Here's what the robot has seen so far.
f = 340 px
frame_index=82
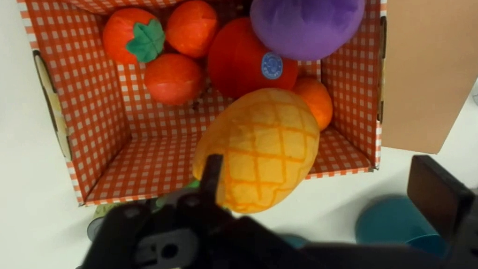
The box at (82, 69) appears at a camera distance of 30 cm.
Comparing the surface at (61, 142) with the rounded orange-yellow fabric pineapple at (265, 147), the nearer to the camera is the rounded orange-yellow fabric pineapple at (265, 147).
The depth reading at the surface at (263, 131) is 23 cm.
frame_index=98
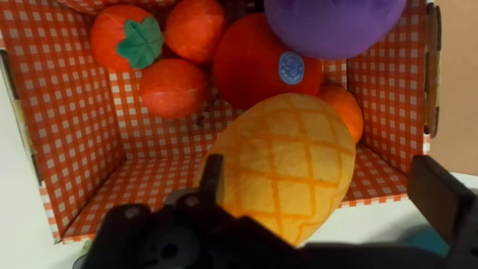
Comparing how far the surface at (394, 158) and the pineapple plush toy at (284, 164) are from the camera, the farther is the surface at (394, 158).
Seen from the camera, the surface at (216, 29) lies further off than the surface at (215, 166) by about 11 cm.
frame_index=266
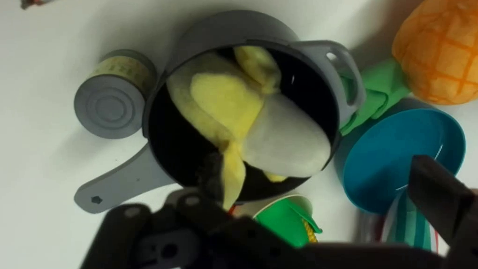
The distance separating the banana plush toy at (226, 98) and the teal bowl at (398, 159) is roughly 21 cm.
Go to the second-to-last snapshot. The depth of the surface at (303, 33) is 20 cm.
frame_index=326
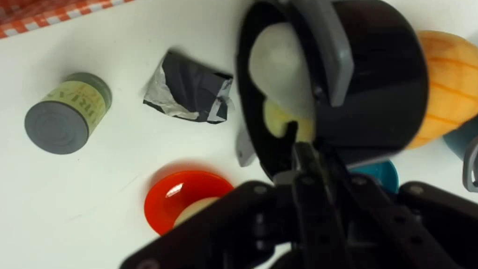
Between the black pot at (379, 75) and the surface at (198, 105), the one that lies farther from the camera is the surface at (198, 105).
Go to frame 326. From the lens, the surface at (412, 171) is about 36 cm away.
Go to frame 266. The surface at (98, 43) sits 25 cm from the camera.
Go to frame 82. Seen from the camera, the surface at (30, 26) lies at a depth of 25 cm.
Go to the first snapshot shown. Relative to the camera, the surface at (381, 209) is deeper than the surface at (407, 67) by 8 cm.
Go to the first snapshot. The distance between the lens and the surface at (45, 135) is 39 cm.
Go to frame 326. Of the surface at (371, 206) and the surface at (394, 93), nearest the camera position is the surface at (371, 206).
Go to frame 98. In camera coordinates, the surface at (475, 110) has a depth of 33 cm.
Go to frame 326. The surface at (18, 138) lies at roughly 32 cm from the camera.
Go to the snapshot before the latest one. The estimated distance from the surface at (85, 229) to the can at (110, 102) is 18 cm.
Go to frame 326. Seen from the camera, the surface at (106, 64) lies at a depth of 29 cm.
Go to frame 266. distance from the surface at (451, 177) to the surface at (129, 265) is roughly 12 cm
